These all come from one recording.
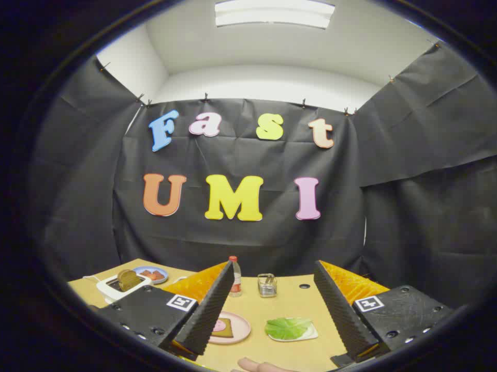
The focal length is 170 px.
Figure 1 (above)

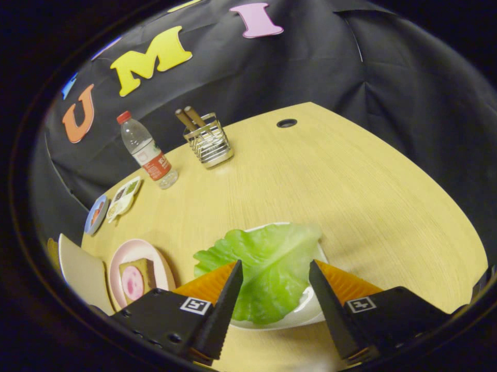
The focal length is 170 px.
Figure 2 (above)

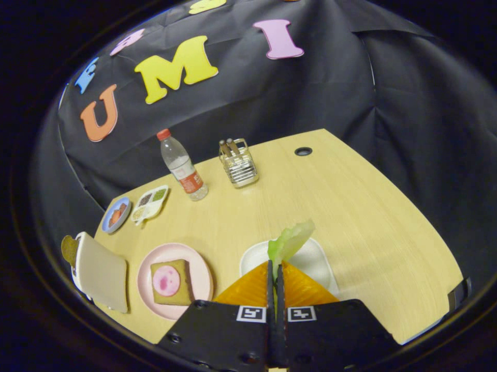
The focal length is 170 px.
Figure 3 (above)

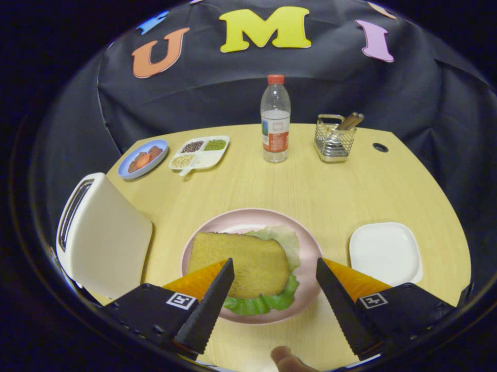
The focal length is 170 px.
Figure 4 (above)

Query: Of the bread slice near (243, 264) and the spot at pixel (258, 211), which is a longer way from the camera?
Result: The spot at pixel (258, 211)
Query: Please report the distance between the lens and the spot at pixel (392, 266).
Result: Around 6.1 in
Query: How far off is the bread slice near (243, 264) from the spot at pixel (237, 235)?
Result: Around 1.9 in
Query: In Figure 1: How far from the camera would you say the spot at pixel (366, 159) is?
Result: Around 36.9 in
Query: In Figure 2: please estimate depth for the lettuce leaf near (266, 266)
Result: Around 5.8 in
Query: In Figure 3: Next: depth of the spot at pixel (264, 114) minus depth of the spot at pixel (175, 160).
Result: Around 12.4 in
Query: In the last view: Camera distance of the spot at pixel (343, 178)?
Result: Around 12.7 in
